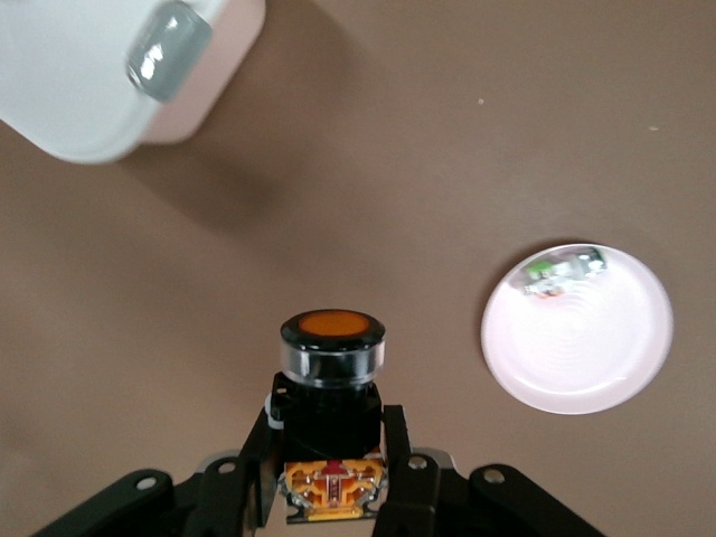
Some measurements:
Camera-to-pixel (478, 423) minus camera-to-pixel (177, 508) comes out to 38.6 centimetres.
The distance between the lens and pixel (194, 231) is 48.3 centimetres.
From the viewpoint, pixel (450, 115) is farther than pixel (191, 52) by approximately 12.9 centimetres.
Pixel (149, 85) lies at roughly 30.5 centimetres from the camera.
